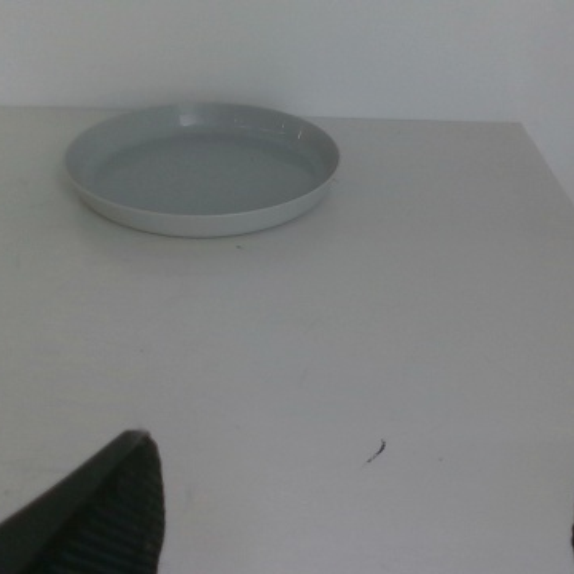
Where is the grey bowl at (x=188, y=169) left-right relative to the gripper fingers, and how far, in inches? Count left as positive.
+5
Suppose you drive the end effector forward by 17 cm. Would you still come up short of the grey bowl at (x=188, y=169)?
yep
